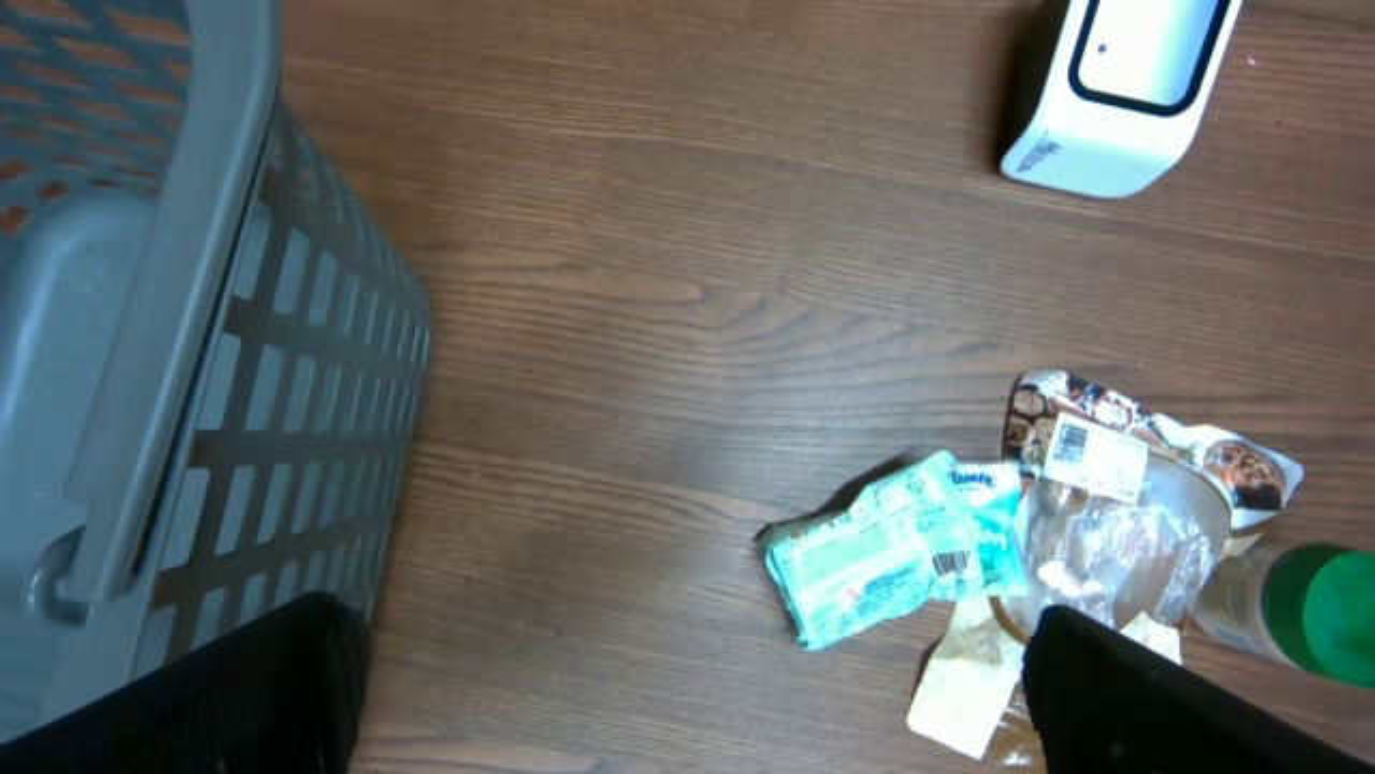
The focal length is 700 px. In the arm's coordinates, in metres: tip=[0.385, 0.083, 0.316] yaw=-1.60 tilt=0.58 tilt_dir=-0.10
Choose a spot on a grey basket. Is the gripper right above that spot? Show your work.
Grey basket: at (218, 304)
Spot straight below the gripper: (661, 509)
Error right in the picture ≈ -0.103 m
Error up in the picture ≈ 0.058 m
Picture right, in the arm's axes = (cos(yaw), sin(yaw)) = (cos(-1.60), sin(-1.60)) = (-0.029, -1.000)
Picture up, in the arm's axes = (-sin(yaw), cos(yaw)) = (1.000, -0.029)
Move = error right · picture right + error up · picture up = -0.103 · (-0.029, -1.000) + 0.058 · (1.000, -0.029) = (0.061, 0.101) m
Target = tip + move = (0.385, 0.083) + (0.061, 0.101) = (0.446, 0.184) m
Length of the move = √(0.061² + 0.101²) = 0.118 m
Lined up (within 0.02 m)? 0.118 ≥ 0.02, so no
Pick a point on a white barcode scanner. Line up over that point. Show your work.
White barcode scanner: at (1124, 54)
Spot straight below the gripper: (661, 509)
Error right in the picture ≈ 0.245 m
Error up in the picture ≈ 0.249 m
Picture right, in the arm's axes = (cos(yaw), sin(yaw)) = (cos(-1.60), sin(-1.60)) = (-0.029, -1.000)
Picture up, in the arm's axes = (-sin(yaw), cos(yaw)) = (1.000, -0.029)
Move = error right · picture right + error up · picture up = 0.245 · (-0.029, -1.000) + 0.249 · (1.000, -0.029) = (0.242, -0.252) m
Target = tip + move = (0.385, 0.083) + (0.242, -0.252) = (0.627, -0.169) m
Length of the move = √(0.242² + (-0.252)²) = 0.349 m
Lined up before moving (within 0.02 m)? 0.349 ≥ 0.02, so no
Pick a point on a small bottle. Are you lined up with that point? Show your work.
Small bottle: at (1285, 598)
Spot straight below the gripper: (661, 509)
Error right in the picture ≈ 0.316 m
Error up in the picture ≈ -0.038 m
Picture right, in the arm's axes = (cos(yaw), sin(yaw)) = (cos(-1.60), sin(-1.60)) = (-0.029, -1.000)
Picture up, in the arm's axes = (-sin(yaw), cos(yaw)) = (1.000, -0.029)
Move = error right · picture right + error up · picture up = 0.316 · (-0.029, -1.000) + (-0.038) · (1.000, -0.029) = (-0.047, -0.315) m
Target = tip + move = (0.385, 0.083) + (-0.047, -0.315) = (0.338, -0.232) m
Length of the move = √((-0.047)² + (-0.315)²) = 0.318 m
Lined up (within 0.02 m)? 0.318 ≥ 0.02, so no
